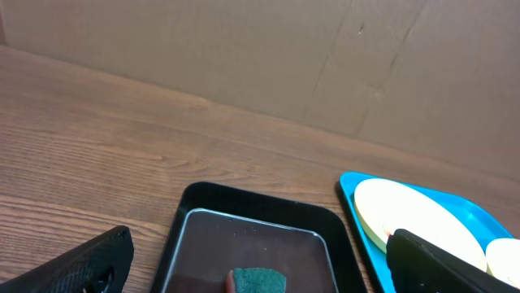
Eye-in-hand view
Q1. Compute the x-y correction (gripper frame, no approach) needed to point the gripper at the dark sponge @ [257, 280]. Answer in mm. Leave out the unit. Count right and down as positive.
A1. -3, 135

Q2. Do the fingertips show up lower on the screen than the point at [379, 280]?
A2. no

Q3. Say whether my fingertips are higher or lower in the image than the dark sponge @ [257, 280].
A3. higher

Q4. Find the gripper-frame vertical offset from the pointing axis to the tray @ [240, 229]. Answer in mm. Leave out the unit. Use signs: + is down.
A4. 150

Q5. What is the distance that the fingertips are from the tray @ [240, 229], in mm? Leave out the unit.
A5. 224

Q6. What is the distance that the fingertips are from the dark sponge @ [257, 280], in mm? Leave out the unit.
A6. 160

